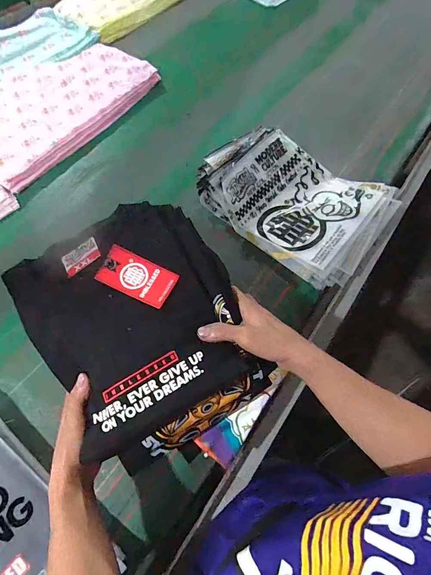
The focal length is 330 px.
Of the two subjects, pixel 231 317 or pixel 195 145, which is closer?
pixel 231 317

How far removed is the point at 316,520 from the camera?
30.9 cm

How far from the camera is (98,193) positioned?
77.2cm

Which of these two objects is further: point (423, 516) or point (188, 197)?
point (188, 197)

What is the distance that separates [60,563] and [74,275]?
0.303 meters

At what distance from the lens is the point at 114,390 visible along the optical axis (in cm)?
35.9

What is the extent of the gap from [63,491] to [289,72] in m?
1.154

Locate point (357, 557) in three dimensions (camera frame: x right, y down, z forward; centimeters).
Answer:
(10.9, 20.7, 25.2)

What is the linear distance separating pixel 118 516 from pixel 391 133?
41.42 inches

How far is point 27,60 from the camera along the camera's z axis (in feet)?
3.038

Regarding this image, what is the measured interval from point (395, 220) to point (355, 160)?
0.238 meters

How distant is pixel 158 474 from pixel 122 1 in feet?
4.691

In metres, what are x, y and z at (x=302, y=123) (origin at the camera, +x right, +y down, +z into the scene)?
(0.251, -0.474, 0.950)

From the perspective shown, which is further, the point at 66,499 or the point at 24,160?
the point at 24,160

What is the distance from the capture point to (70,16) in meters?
1.040

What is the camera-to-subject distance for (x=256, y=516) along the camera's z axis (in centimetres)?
41.8

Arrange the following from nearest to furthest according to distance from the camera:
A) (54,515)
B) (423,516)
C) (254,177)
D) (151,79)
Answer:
1. (423,516)
2. (54,515)
3. (254,177)
4. (151,79)

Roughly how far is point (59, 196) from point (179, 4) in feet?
2.844

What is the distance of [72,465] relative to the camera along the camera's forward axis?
1.255 feet

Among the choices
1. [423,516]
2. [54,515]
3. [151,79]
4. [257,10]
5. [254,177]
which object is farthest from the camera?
[257,10]

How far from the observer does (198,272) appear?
1.336 ft

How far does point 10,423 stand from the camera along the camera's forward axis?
20.82 inches

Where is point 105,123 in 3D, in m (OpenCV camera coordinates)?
(-0.278, -0.415, 0.833)
